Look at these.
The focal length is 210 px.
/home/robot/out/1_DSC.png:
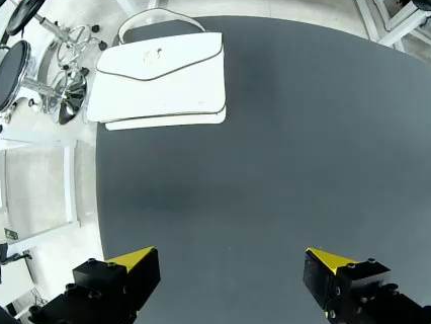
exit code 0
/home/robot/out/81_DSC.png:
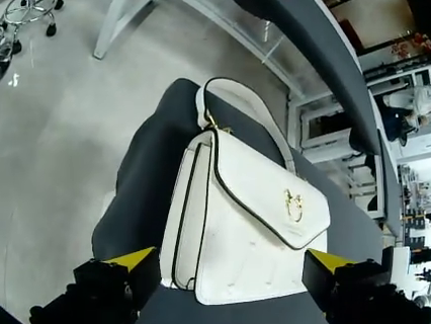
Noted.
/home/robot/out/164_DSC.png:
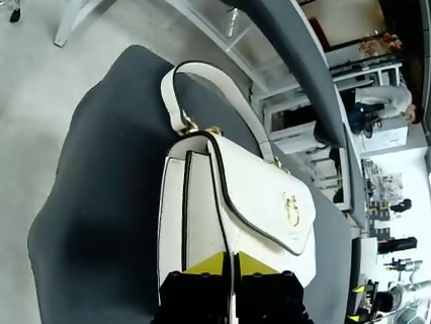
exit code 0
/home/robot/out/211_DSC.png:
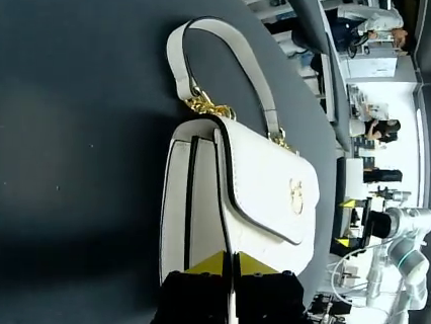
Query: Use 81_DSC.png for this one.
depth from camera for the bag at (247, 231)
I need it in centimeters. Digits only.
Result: 15.3
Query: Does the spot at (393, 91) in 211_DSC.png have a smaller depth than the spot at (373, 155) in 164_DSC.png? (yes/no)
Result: Yes.
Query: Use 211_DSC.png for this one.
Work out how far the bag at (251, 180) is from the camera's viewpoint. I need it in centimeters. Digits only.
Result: 12.8
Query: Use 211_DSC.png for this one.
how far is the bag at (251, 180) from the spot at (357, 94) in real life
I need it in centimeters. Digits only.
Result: 595.7
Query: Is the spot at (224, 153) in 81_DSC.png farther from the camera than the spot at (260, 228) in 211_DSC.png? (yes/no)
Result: Yes.
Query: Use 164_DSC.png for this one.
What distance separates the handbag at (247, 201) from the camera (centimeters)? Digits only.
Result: 12.6
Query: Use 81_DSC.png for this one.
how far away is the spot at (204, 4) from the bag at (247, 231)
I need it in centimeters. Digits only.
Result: 158.9
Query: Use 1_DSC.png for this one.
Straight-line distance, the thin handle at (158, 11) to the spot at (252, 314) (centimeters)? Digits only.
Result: 59.7
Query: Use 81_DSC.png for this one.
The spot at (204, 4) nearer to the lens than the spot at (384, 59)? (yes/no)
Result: Yes.
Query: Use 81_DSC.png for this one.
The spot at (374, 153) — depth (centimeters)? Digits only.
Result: 107.2
